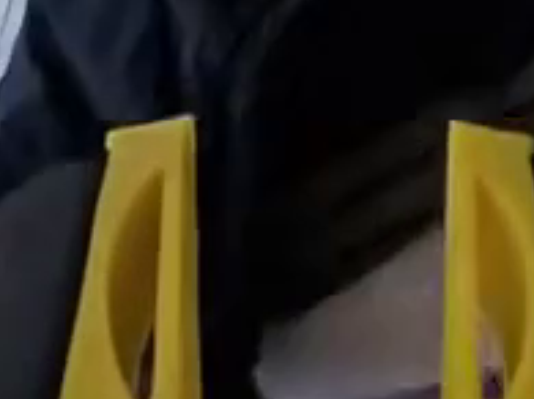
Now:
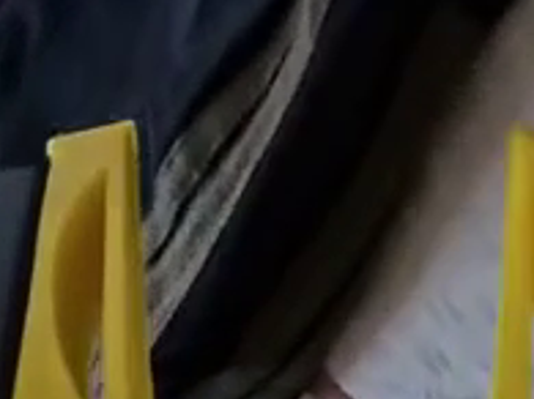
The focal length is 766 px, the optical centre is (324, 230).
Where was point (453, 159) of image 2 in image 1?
out of view
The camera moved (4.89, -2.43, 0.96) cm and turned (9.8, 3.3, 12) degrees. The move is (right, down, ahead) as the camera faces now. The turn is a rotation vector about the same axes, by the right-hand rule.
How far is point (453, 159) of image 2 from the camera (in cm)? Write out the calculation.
Match in image 1: out of view, so can't triangulate
Depth ≈ 20.6 cm
